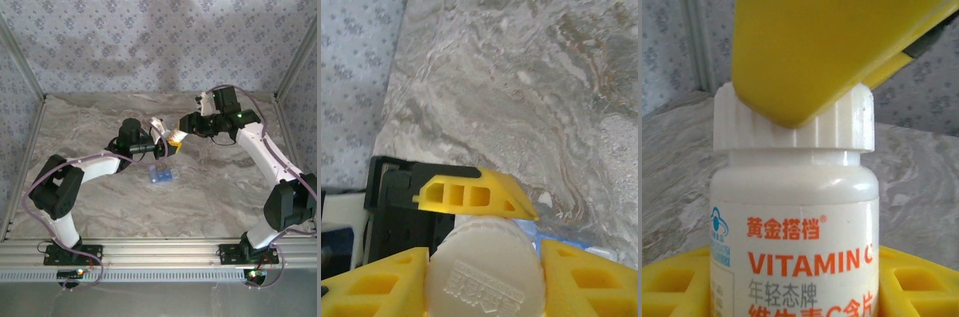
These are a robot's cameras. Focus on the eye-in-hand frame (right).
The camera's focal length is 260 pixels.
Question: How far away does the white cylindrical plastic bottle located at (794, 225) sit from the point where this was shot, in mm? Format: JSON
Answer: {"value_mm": 50}

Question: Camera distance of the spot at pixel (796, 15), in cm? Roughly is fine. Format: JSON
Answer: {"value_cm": 4}

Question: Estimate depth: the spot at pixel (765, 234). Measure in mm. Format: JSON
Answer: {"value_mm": 50}

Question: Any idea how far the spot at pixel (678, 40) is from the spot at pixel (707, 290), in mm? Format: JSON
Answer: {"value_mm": 678}

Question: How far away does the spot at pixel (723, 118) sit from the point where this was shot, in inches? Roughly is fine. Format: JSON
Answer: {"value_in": 2}

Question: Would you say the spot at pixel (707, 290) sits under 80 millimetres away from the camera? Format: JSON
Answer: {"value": true}

